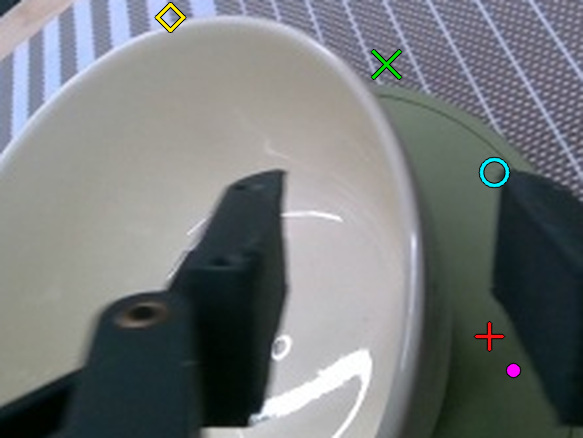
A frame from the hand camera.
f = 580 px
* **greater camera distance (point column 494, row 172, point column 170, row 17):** Point column 170, row 17
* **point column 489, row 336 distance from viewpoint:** 13.4 cm
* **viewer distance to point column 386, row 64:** 18.0 cm
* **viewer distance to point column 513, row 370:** 12.9 cm
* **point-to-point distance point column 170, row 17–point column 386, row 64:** 11.5 cm
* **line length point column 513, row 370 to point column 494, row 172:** 4.9 cm
